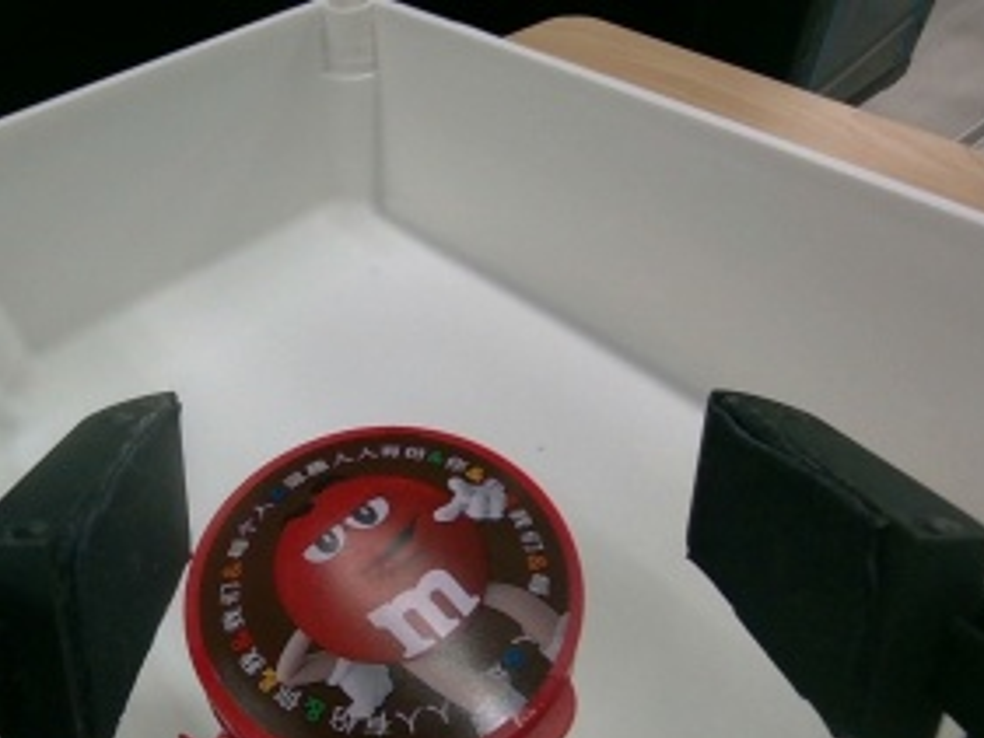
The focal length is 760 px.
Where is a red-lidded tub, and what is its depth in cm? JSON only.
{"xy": [386, 589], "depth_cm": 11.7}
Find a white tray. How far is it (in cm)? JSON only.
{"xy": [355, 222], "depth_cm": 32.0}
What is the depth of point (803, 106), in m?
0.407
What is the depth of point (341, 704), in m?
0.107
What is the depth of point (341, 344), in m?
0.272
